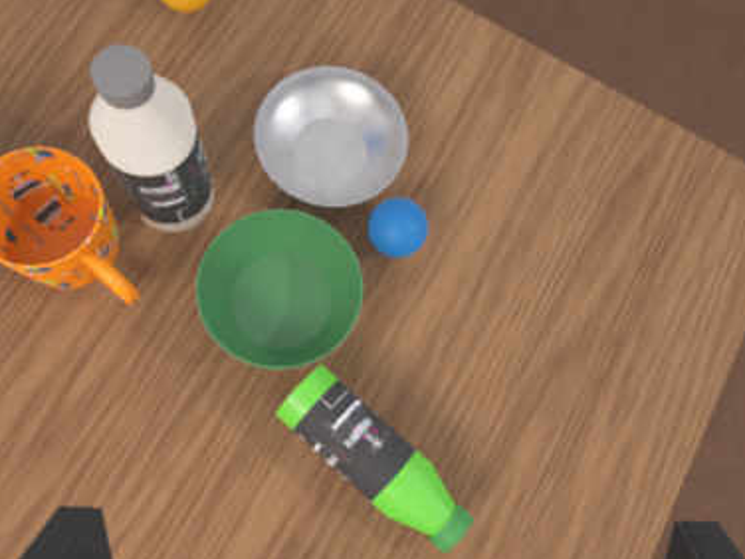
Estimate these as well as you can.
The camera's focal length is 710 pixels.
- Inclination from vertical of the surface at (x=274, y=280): 90°
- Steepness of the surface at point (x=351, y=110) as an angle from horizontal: 29°
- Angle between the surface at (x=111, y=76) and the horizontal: 0°
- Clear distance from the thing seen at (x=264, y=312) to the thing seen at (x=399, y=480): 0.005 m
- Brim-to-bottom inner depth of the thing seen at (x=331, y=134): 0.025 m
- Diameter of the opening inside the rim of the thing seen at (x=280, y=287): 0.107 m
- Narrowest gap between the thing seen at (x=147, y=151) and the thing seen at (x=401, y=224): 0.115 m
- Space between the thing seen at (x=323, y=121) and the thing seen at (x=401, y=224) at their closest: 0.007 m
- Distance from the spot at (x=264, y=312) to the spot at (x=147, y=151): 0.144 m
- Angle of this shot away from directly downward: 17°
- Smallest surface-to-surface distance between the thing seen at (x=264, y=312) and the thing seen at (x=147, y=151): 0.030 m
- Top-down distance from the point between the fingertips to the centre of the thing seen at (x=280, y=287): 0.143 m
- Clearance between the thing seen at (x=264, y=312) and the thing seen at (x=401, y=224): 0.025 m
